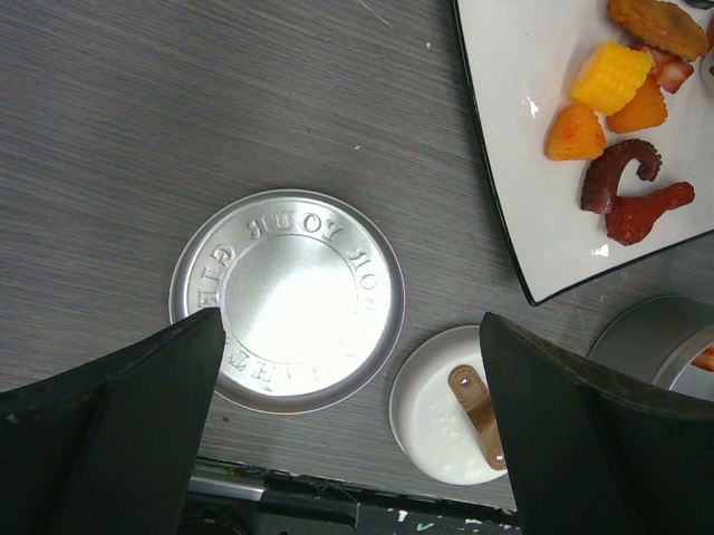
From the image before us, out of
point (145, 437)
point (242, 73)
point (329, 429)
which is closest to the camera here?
point (145, 437)

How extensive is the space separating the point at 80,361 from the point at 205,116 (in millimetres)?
161

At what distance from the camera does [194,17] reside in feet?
0.77

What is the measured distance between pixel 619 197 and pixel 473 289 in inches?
4.23

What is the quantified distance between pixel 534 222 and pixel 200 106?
0.687ft

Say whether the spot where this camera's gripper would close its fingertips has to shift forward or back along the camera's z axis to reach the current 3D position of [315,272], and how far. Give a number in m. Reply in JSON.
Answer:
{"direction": "forward", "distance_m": 0.120}

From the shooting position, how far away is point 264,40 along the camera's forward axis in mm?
241

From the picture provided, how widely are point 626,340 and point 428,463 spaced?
15.9 centimetres

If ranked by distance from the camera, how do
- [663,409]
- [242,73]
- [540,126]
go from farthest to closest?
[540,126] > [242,73] > [663,409]

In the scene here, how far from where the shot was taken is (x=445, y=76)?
0.26 m

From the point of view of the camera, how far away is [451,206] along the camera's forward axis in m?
0.28

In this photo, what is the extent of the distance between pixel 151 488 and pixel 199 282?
17.4 cm

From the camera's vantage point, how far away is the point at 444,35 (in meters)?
0.26

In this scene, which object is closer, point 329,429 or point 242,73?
point 242,73

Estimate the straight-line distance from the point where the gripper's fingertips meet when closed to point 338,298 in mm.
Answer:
126

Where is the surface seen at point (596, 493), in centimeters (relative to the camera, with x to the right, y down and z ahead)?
(4.3, 4.0, 7.8)

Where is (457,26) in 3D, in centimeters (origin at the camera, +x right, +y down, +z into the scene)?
(5.6, -13.5, 24.0)

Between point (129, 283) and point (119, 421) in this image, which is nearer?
point (119, 421)

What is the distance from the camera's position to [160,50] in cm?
23.3

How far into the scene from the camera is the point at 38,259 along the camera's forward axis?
0.793 feet

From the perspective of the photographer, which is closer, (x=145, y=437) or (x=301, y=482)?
(x=145, y=437)

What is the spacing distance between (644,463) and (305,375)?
0.23 meters

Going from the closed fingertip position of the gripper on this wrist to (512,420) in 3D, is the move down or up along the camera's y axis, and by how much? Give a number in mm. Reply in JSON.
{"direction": "down", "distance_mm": 24}

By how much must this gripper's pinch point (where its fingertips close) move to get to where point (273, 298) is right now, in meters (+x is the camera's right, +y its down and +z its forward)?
(-0.049, 0.001, 0.119)

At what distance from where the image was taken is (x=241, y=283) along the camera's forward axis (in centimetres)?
26.4

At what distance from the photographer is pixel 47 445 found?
0.06 meters

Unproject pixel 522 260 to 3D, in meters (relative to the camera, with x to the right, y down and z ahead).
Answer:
(0.102, -0.006, 0.268)
